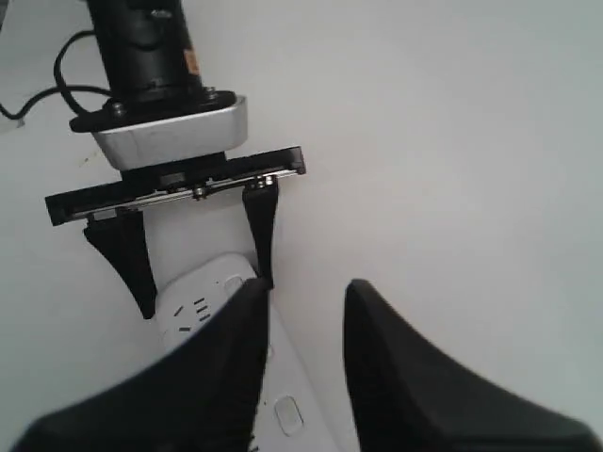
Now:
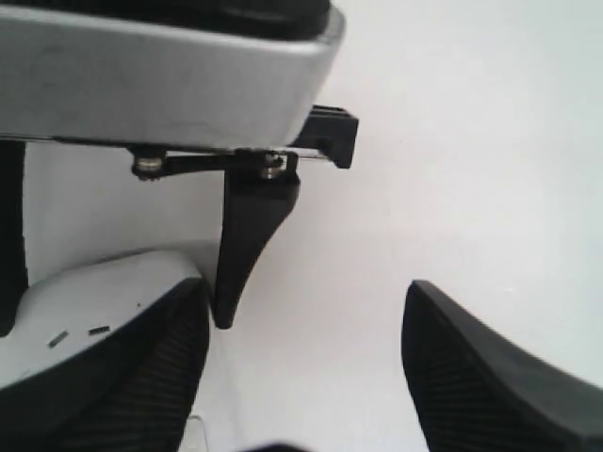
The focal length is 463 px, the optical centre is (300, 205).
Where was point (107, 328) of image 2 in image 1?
[203, 298]
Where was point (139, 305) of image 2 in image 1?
[218, 283]
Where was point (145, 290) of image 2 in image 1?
[217, 275]
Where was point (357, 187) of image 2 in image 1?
[330, 194]
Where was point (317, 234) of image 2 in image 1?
[313, 227]
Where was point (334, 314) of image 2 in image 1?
[334, 268]
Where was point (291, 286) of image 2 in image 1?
[304, 260]
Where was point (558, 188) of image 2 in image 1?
[458, 154]
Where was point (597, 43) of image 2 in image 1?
[461, 63]
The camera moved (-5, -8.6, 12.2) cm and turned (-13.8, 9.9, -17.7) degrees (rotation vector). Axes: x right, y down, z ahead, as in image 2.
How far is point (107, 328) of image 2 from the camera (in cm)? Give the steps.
Same point in image 1: (203, 298)
Lens distortion: small
With the camera's turn undone = (203, 298) rotated by (13.8, -9.9, 17.7) degrees = (110, 141)
Parallax in y = 141 − 328 = -187 px
Pixels from centre = 141 − 205 = -64 px
Depth = (focal length × move down − pixels from centre × move ahead) / parallax = (463 × (-8.6) − (-64) × 12.2) / (-187) = (-3981.8 − (-780.8)) / (-187) = -3201 / (-187) = 17.1 cm
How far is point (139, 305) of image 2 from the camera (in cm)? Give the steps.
Same point in image 1: (218, 283)
Lens distortion: small
With the camera's turn undone = (218, 283) rotated by (13.8, -9.9, 17.7) degrees = (130, 131)
Parallax in y = 131 − 305 = -174 px
Pixels from centre = 131 − 205 = -74 px
Depth = (focal length × move down − pixels from centre × move ahead) / parallax = (463 × (-8.6) − (-74) × 12.2) / (-174) = (-3981.8 − (-902.8)) / (-174) = -3079 / (-174) = 17.7 cm
